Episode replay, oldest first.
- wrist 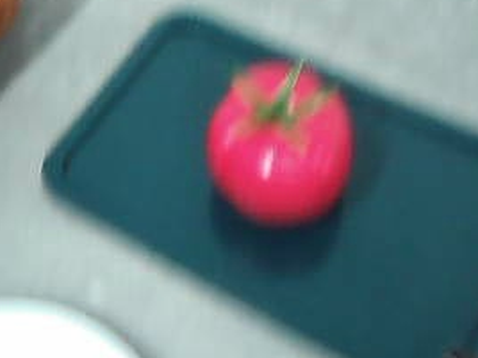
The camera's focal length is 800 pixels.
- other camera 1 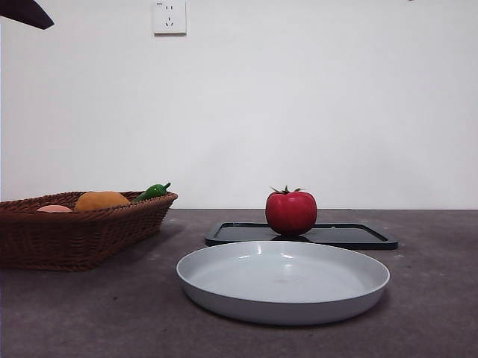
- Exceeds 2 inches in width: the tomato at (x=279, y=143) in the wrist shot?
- Yes
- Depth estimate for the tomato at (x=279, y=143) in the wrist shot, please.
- 15.7 inches
